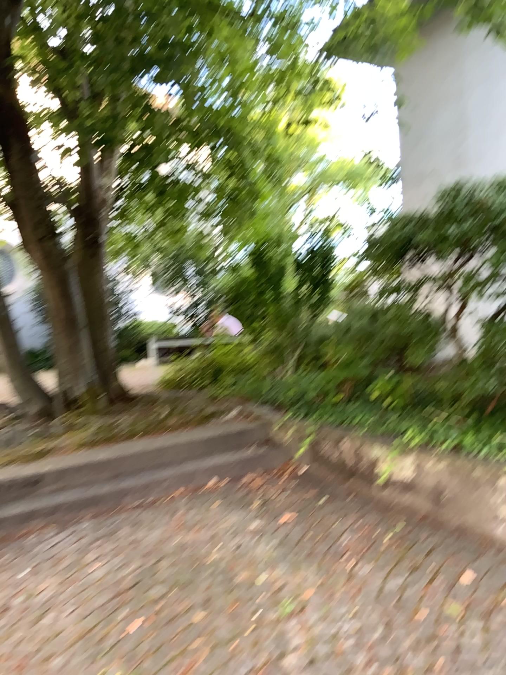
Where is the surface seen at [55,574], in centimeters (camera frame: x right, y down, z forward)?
(-98, 122, 279)

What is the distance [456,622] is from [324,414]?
229 centimetres

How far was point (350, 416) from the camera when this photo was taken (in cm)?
413

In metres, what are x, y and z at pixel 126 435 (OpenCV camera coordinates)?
(-1.03, 0.86, 4.60)

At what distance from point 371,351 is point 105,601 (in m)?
2.91

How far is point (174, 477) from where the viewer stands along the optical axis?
4008 millimetres

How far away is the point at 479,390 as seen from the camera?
10.7ft

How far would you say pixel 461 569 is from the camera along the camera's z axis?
246cm

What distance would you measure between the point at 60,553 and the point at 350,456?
2.12 metres

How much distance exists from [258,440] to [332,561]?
2036mm

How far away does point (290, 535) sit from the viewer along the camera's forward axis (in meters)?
2.96

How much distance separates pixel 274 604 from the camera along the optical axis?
91.4 inches

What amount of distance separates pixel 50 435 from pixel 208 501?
70.0 inches

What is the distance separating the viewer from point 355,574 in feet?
8.18

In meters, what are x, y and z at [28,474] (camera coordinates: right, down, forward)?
(-1.54, 1.00, 3.86)

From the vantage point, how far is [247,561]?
272 cm

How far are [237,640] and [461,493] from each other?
1.64 meters

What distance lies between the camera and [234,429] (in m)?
4.65
